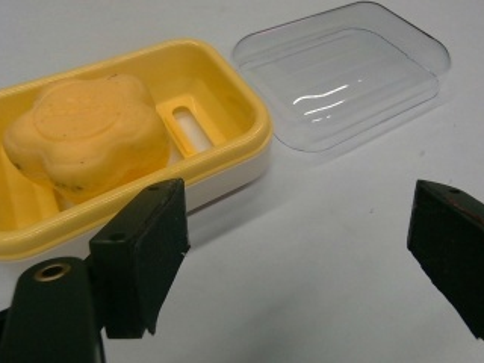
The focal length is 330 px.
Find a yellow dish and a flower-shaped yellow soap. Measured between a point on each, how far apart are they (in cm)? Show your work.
Yellow dish: at (0, 214), depth ≈ 13.2 cm
Flower-shaped yellow soap: at (86, 142), depth ≈ 12.8 cm
Gap in the image plane ≈ 4.7 cm
Depth gap = 13.2 - 12.8 = 0.4 cm
Straight-line distance = √(gap in the image plane² + depth gap²) = √(4.7² + 0.4²) = 4.7 cm
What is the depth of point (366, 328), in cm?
13.4
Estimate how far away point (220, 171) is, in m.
0.14
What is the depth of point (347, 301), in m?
0.14
